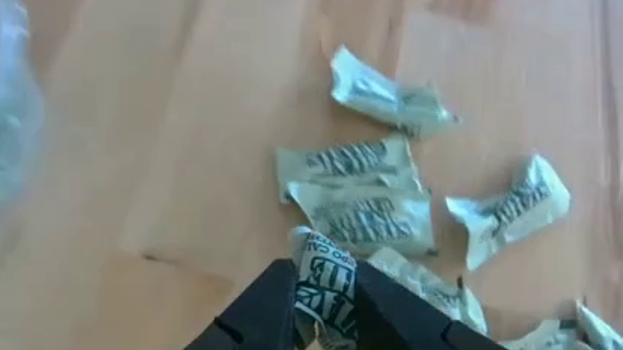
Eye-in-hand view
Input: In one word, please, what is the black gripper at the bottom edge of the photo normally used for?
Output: Grasping
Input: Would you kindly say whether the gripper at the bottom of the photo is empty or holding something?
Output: The gripper is holding a small packet with dark printing on it.
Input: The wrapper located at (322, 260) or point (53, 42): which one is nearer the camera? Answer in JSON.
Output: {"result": "wrapper located at (322, 260)"}
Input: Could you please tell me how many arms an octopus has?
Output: An octopus has eight arms.
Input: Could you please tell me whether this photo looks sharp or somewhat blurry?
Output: The photo looks somewhat blurry.
